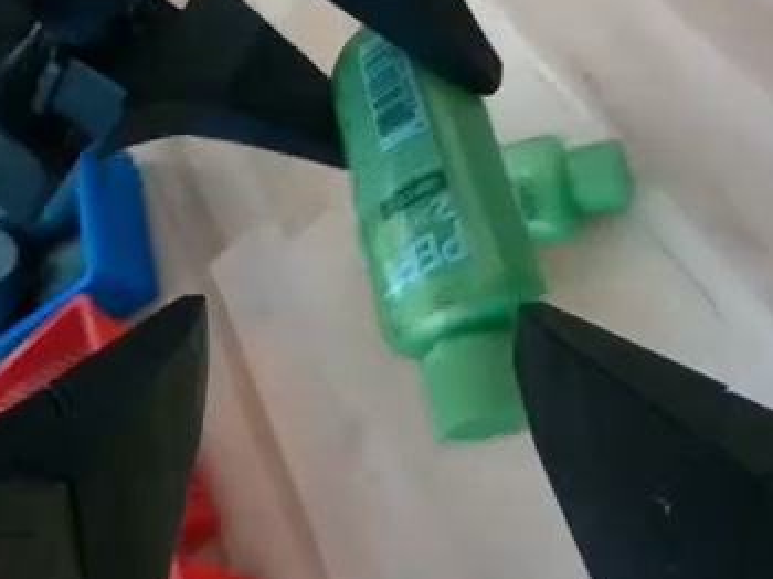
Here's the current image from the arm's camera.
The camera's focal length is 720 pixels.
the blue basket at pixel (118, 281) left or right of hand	Left.
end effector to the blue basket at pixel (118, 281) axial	0.200 m.
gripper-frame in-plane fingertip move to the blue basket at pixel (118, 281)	Left by 0.094 m, down by 0.091 m.
